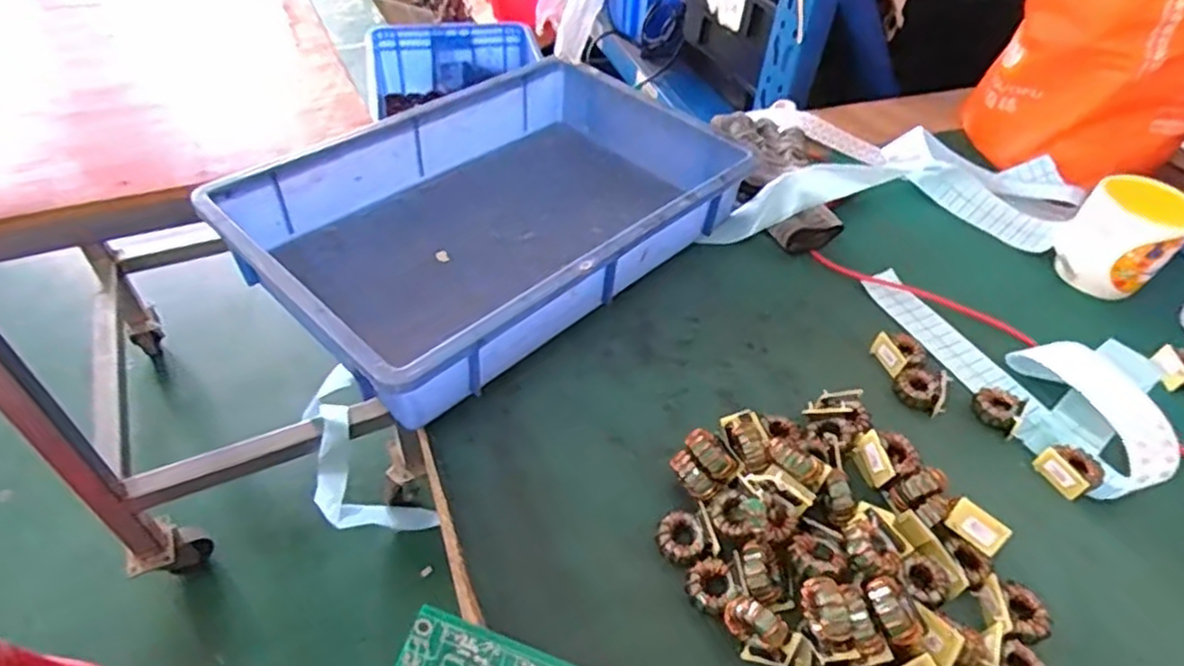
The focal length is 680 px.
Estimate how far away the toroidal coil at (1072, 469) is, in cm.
51.3
